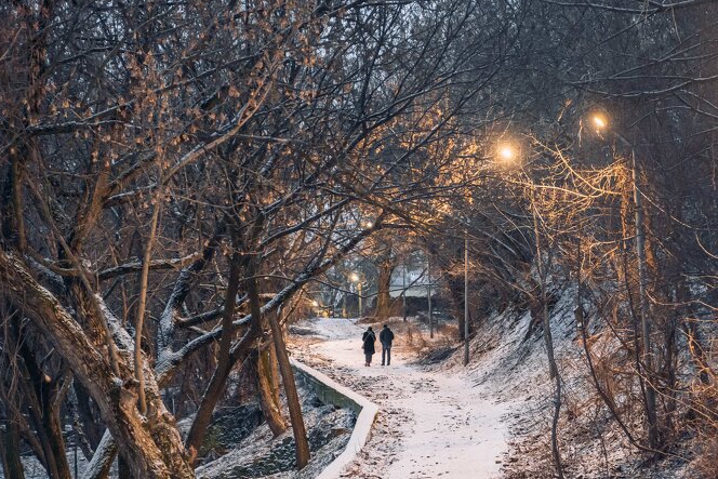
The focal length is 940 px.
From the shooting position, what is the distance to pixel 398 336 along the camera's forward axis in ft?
158

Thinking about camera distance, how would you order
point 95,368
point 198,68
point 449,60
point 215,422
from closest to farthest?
point 95,368 → point 198,68 → point 449,60 → point 215,422

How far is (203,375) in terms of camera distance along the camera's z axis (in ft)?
76.8

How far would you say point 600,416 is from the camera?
15.6m

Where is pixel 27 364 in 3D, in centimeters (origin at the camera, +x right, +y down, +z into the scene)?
(-548, 210, 1605)

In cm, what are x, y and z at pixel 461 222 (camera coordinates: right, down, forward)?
(169, -28, 1556)

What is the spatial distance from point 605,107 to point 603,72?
675 millimetres

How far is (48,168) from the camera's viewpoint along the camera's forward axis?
11442 millimetres

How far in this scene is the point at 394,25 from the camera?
13209mm

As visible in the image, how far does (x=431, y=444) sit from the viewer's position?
18.2 metres

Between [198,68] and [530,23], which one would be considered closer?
[198,68]

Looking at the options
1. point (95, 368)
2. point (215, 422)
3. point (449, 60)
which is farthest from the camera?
point (215, 422)

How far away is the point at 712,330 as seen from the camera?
1238cm

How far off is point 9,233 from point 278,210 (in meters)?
3.83

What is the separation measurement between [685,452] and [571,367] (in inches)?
319

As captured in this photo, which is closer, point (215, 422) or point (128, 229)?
point (128, 229)

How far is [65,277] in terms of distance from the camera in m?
10.8

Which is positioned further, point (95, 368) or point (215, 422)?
point (215, 422)

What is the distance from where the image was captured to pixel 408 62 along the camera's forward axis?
45.1 feet

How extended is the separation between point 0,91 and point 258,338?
23.5 ft

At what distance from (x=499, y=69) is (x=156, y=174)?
17.0 feet

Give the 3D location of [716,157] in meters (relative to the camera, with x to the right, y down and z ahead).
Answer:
(6.03, -1.40, 15.67)

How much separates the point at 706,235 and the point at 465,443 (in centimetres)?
613
